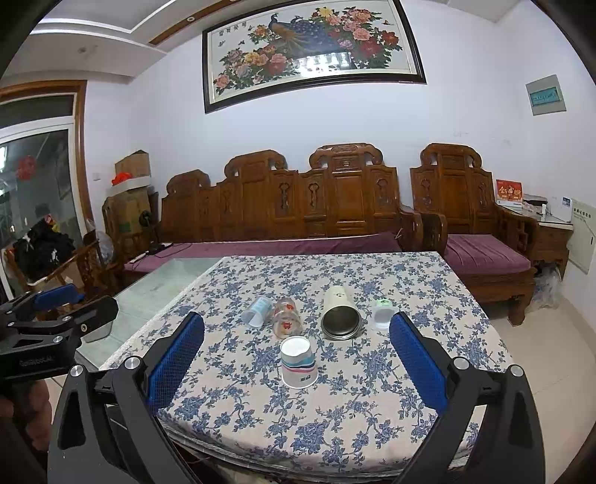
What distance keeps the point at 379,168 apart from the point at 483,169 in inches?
33.86

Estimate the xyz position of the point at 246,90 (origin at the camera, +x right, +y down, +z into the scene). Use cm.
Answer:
(-40.4, -130.4, 149.9)

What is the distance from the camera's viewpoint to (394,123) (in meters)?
1.34

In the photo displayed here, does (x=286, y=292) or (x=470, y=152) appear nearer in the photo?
(x=286, y=292)

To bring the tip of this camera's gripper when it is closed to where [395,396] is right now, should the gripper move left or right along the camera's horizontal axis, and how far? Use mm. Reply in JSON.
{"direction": "right", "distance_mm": 171}

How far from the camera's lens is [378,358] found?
41.3cm

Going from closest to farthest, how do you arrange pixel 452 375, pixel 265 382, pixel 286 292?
pixel 452 375 → pixel 265 382 → pixel 286 292

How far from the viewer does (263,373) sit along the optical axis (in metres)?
0.41

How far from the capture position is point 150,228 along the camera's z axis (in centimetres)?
181.6

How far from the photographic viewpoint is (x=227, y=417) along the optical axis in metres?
0.31

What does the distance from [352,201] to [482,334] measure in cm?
127.4

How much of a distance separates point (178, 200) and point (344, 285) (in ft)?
6.03

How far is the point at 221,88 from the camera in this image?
5.015ft

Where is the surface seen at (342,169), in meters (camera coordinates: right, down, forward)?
(0.321, -0.575, 1.525)

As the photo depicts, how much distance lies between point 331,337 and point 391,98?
1636mm

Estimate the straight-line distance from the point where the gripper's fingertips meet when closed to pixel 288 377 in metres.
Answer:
0.31

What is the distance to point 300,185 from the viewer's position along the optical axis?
1.62 metres

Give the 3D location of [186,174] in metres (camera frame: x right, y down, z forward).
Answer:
(-1.006, -0.702, 1.853)

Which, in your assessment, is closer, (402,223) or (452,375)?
(452,375)

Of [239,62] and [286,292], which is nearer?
[286,292]

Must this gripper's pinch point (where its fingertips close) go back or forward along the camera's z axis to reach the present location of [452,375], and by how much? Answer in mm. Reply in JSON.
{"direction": "back", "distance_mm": 69}

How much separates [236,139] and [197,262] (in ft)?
3.72

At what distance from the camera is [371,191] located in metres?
1.49

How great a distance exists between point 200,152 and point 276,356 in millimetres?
1906

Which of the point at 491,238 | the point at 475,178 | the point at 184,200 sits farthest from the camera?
the point at 184,200

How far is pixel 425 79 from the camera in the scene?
1.14 m

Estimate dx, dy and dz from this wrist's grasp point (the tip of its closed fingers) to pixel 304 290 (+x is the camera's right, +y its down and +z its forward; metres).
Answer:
(0.023, 0.088, 0.594)
